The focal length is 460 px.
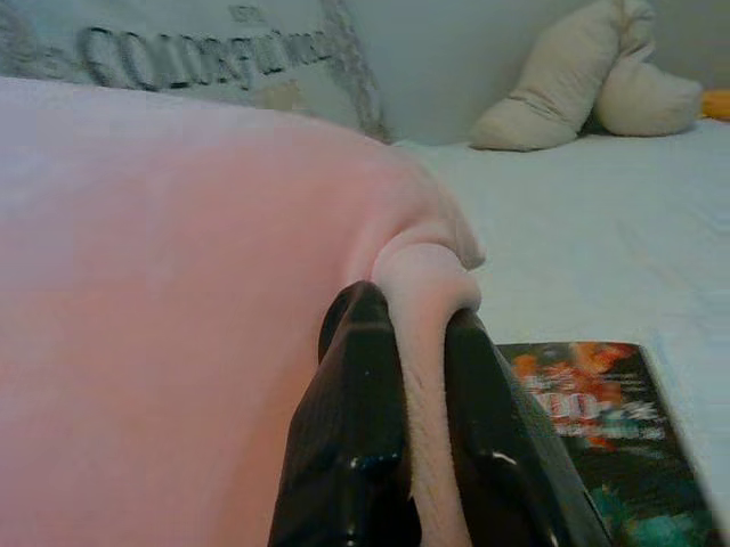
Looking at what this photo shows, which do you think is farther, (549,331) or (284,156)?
(549,331)

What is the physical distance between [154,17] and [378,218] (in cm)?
53.3

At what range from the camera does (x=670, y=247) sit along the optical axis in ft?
1.816

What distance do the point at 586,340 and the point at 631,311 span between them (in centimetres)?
7.4

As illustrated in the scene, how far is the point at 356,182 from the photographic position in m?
0.122

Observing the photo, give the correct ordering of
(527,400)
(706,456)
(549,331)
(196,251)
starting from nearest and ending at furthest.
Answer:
(527,400)
(196,251)
(706,456)
(549,331)

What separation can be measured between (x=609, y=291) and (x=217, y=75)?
54.0 cm

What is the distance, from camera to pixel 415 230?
0.112 meters

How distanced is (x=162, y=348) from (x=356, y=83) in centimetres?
113.1

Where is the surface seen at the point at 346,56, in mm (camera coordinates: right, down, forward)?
(-44, -507, 1094)

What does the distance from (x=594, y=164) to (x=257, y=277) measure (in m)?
0.917

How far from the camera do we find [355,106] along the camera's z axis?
1084 mm

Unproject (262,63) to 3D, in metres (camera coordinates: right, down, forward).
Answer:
(-0.160, -0.327, 0.727)

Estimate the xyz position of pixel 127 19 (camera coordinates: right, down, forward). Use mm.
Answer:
(-242, -256, 471)

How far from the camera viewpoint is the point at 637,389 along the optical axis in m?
0.337

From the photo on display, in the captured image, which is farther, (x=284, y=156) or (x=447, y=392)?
(x=284, y=156)

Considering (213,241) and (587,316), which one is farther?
(587,316)

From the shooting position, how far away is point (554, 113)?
1.042 m

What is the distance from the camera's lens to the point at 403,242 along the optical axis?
107 mm

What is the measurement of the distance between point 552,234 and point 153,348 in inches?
23.88

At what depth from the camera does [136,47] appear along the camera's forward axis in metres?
0.475

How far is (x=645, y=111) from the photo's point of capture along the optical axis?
3.275 ft

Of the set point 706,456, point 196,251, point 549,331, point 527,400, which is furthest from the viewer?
point 549,331
